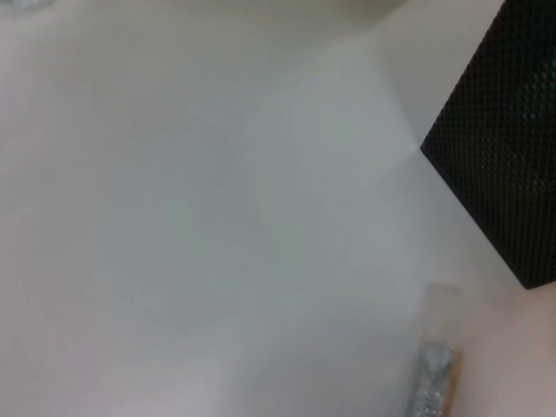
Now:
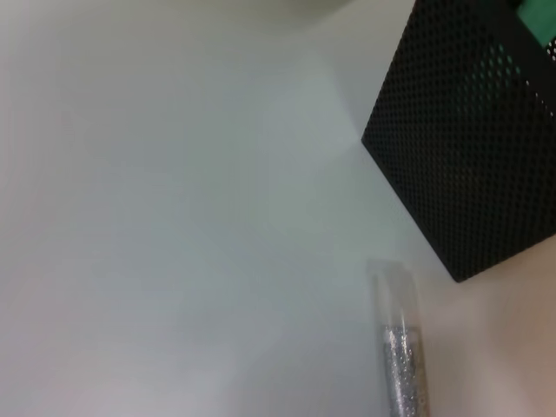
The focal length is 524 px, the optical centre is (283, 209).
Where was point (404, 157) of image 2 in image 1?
[472, 168]
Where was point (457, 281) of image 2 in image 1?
[527, 289]
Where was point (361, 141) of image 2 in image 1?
[421, 149]
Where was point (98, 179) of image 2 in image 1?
[160, 200]
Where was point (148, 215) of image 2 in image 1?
[212, 234]
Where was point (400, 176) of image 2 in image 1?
[466, 186]
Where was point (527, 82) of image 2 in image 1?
out of view
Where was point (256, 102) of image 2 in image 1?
[311, 114]
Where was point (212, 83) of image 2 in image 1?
[266, 98]
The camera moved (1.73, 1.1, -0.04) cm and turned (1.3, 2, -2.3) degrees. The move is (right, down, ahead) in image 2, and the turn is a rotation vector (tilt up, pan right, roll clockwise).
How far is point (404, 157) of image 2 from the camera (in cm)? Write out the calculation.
Match in image 1: (472, 168)
Lens distortion: small
Without the rotation = (472, 168) rotated by (-1.3, -2, 2.3) degrees = (453, 188)
Disparity in x = 453 - 404 = 49 px
Pixels from centre = 453 - 283 = 170 px
Depth = (focal length * move right - pixels from centre * move ahead) / disparity = (524 * 1.73 - 170 * (-0.04)) / 49 = (906.52 - (-6.8)) / 49 = 913.32 / 49 = 18.6 cm
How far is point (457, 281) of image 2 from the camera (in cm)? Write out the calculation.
Match in image 1: (527, 289)
Lens distortion: small
Without the rotation = (527, 289) rotated by (-1.3, -2, 2.3) degrees = (502, 309)
Disparity in x = 502 - 457 = 45 px
Pixels from centre = 502 - 283 = 219 px
Depth = (focal length * move right - pixels from centre * move ahead) / disparity = (524 * 1.73 - 219 * (-0.04)) / 45 = (906.52 - (-8.76)) / 45 = 915.28 / 45 = 20.3 cm
